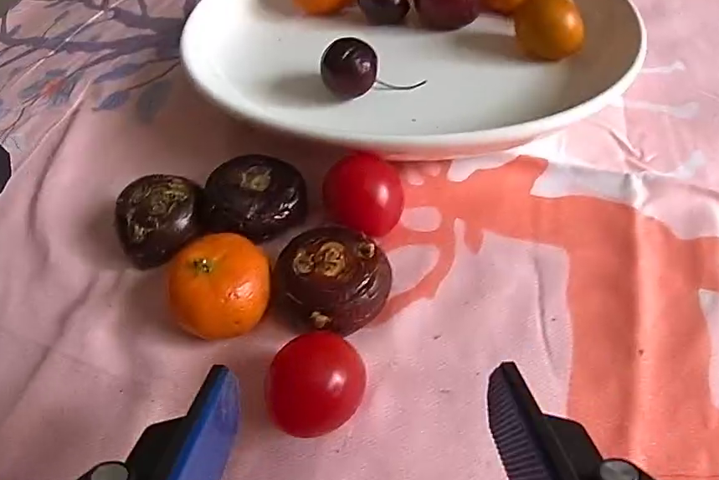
In this shot, the vertical image direction of the plate at <250, 50> with respect to the orange at <218, 281> is up.
Considering only the image's vertical axis, the way the orange at <218, 281> lies from the red tomato at <315, 375> is up.
depth from camera, the plate at <250, 50> vs the red tomato at <315, 375>: farther
the depth move for the orange at <218, 281> to reach the plate at <250, 50>, relative to the camera, is farther
